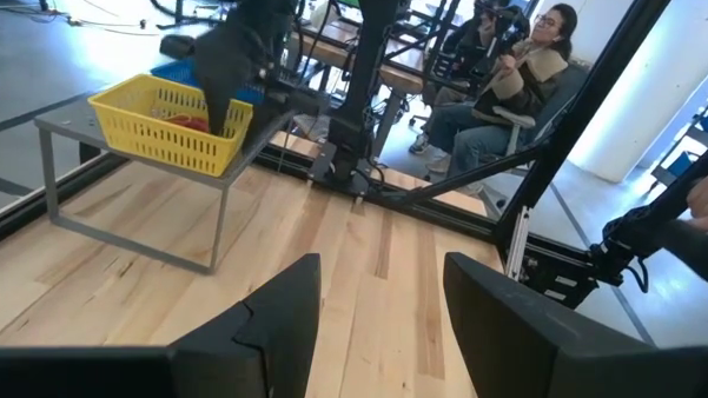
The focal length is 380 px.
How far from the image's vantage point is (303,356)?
0.272 feet

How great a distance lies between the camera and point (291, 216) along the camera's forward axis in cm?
68.1

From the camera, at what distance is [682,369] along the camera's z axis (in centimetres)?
3.9

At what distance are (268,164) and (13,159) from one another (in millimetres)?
1797

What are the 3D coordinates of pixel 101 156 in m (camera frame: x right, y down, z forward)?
(-0.418, -0.071, 0.626)

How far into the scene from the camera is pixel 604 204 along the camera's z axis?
11.750ft

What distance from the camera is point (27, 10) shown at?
3495 millimetres

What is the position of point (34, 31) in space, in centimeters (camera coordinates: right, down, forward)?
(-266.0, -139.8, 314.8)

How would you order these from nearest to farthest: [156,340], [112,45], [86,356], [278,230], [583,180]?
[86,356] → [156,340] → [278,230] → [112,45] → [583,180]

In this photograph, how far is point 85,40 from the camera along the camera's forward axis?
3298 mm

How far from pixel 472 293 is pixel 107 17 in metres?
4.817

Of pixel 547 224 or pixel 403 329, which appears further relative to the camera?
pixel 547 224

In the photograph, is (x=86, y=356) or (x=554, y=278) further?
(x=554, y=278)

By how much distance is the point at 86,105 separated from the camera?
48.1 centimetres

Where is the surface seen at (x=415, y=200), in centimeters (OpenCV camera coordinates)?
(12.8, 0.4, 79.7)

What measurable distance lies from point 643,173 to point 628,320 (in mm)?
2549

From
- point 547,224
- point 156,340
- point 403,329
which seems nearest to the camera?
point 156,340

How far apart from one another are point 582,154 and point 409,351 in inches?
173.63

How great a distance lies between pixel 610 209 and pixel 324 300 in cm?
386.0

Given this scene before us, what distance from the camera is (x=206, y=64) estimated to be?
0.375 meters

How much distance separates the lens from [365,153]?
0.758m

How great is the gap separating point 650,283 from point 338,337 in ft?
10.200

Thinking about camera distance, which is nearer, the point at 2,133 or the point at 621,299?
the point at 2,133
